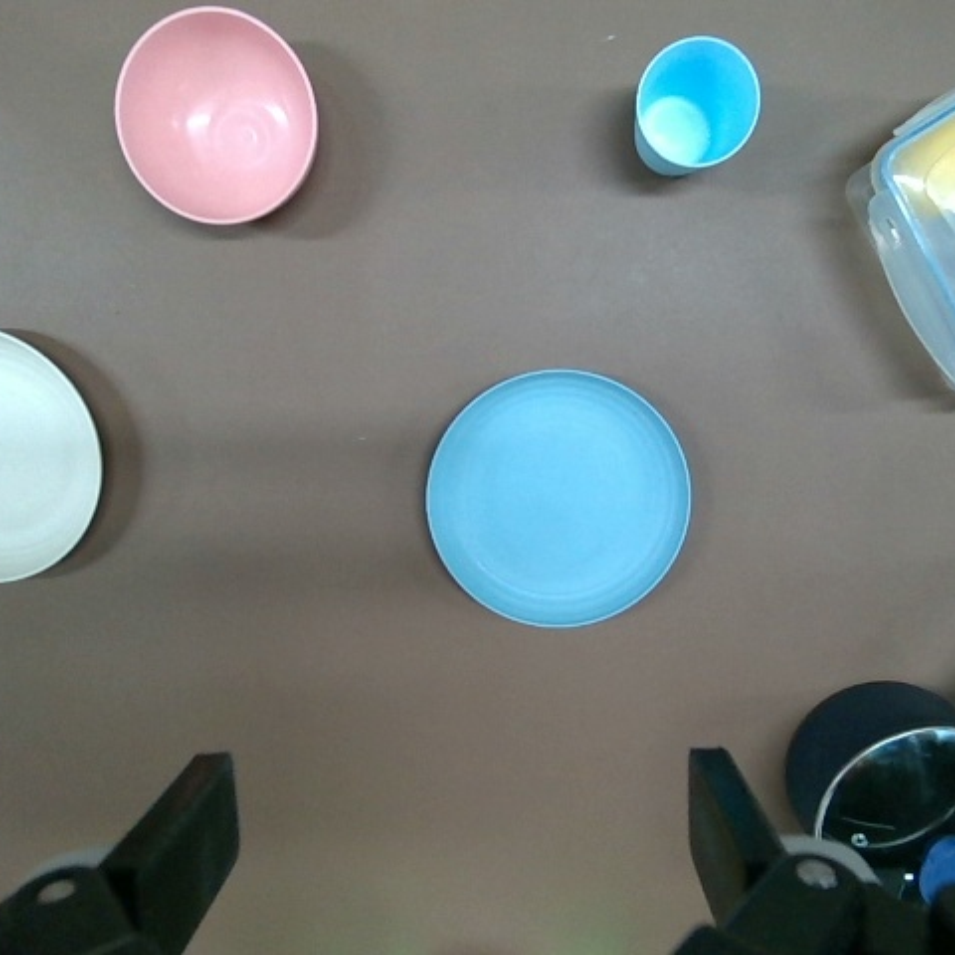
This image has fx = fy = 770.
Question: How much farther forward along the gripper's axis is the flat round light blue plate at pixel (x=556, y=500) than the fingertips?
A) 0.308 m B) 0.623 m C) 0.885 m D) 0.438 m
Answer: D) 0.438 m

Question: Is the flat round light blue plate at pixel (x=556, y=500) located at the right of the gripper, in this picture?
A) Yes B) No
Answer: A) Yes

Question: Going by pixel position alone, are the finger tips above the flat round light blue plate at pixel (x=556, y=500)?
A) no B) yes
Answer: A) no

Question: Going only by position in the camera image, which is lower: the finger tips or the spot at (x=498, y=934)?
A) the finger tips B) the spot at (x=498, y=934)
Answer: B) the spot at (x=498, y=934)

